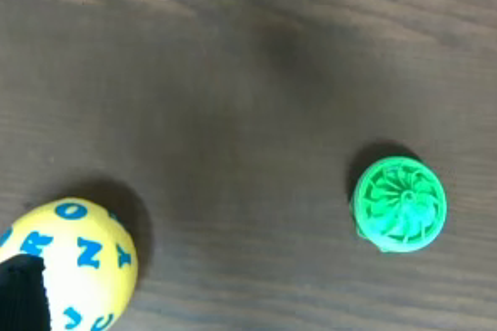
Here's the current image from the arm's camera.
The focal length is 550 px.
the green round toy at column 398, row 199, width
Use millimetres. 52 mm
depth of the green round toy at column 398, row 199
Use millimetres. 297 mm
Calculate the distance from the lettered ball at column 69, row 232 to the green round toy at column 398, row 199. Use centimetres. 16.6 cm
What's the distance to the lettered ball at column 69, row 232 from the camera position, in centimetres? 24.0 cm
